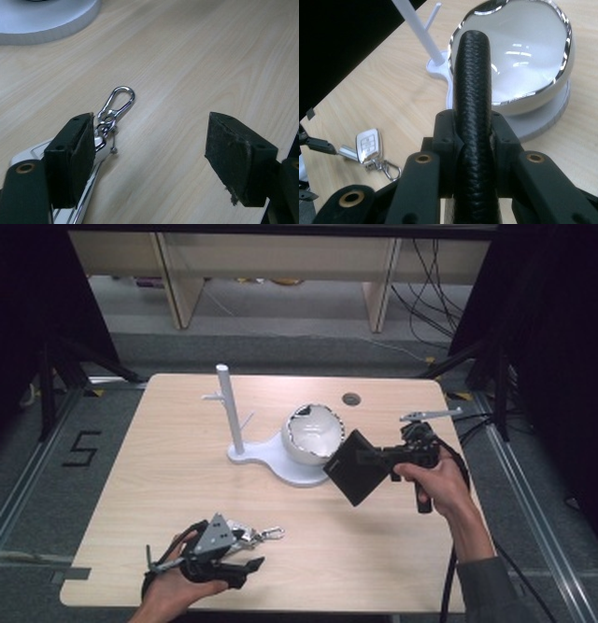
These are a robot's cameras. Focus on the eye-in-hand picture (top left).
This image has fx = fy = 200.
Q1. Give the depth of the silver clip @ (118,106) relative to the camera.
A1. 0.185 m

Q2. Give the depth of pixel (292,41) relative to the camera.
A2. 0.263 m

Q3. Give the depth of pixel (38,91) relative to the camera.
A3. 0.185 m

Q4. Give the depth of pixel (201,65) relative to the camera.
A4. 0.224 m

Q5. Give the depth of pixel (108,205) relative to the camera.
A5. 0.140 m

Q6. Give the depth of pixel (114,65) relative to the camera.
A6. 0.212 m

